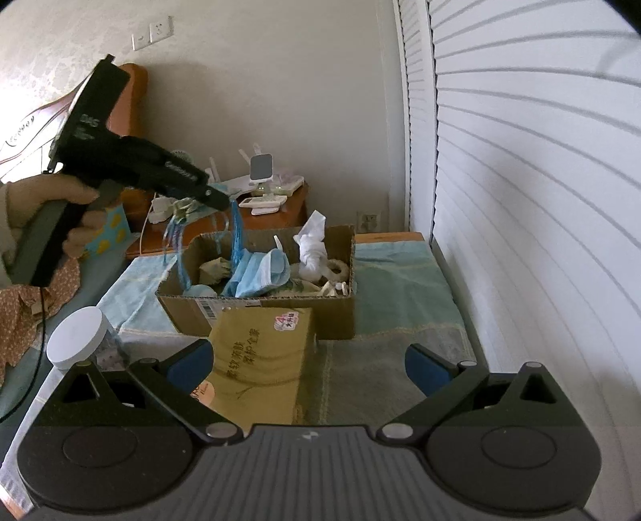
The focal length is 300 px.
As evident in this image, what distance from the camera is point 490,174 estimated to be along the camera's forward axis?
242 mm

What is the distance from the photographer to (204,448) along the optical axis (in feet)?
0.16

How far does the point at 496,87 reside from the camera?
0.618ft

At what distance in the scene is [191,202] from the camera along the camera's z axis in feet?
0.92

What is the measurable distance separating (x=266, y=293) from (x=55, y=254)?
8.76 inches

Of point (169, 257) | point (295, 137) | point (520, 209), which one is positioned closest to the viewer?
point (520, 209)

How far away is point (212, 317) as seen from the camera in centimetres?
31.9

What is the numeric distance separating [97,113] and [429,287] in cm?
39.4

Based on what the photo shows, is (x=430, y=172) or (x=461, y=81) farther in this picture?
(x=430, y=172)

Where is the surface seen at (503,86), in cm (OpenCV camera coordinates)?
(16.2, -16.2, 17.6)

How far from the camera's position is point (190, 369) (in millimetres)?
107

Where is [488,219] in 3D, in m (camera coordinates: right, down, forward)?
(0.180, -0.059, 0.263)

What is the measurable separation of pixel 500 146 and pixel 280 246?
0.27 meters

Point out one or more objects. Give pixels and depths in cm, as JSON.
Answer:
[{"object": "blue face mask", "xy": [260, 272], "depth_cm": 33.1}, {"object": "yellow tissue pack", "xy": [257, 360], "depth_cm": 23.2}, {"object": "cardboard box", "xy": [257, 313], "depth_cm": 27.9}]

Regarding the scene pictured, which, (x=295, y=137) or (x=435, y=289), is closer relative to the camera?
(x=435, y=289)

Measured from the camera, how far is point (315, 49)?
71.8cm

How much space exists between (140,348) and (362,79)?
898mm

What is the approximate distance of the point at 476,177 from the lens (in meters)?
0.28
